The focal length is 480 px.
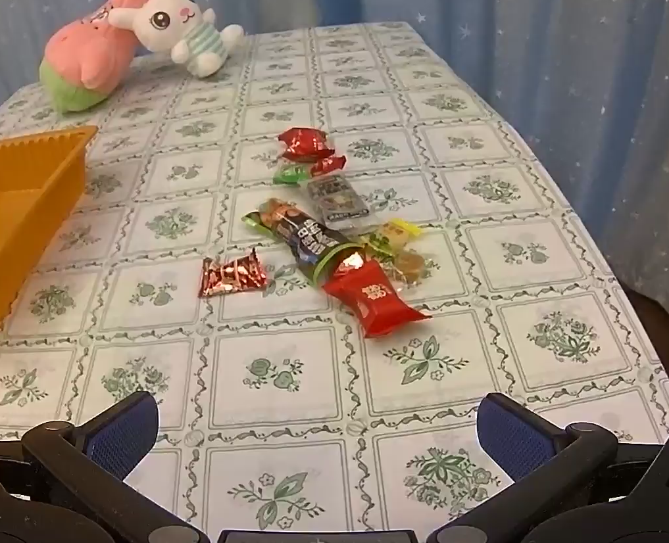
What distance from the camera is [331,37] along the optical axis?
0.790 meters

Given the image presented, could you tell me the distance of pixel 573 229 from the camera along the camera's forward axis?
39.8 cm

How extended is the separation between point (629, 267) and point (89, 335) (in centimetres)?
137.3

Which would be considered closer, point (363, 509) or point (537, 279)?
point (363, 509)

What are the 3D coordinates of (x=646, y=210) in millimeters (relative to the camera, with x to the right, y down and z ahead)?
(825, -165, 1105)

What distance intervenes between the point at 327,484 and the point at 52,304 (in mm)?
288

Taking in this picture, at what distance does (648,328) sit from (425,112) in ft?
3.591

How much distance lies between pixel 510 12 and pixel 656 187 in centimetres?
60.5

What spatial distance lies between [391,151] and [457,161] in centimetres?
7.1

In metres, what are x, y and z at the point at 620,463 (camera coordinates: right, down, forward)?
(0.054, 0.036, 0.077)

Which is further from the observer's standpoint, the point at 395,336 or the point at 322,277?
the point at 322,277

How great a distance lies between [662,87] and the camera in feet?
2.860

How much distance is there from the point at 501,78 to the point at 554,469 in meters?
1.005

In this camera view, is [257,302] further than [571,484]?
Yes

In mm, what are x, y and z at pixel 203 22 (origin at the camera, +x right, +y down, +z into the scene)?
(-197, -383, 664)

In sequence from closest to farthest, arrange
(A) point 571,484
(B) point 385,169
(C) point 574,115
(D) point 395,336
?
(A) point 571,484
(D) point 395,336
(B) point 385,169
(C) point 574,115

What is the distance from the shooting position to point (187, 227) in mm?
440

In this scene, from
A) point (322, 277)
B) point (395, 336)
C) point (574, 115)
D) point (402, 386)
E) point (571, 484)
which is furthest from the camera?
point (574, 115)

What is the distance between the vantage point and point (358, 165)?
0.491 metres

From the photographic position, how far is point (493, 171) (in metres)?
0.467

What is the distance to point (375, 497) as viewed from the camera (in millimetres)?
256

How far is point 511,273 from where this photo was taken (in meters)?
0.368

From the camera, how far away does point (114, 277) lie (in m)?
0.400
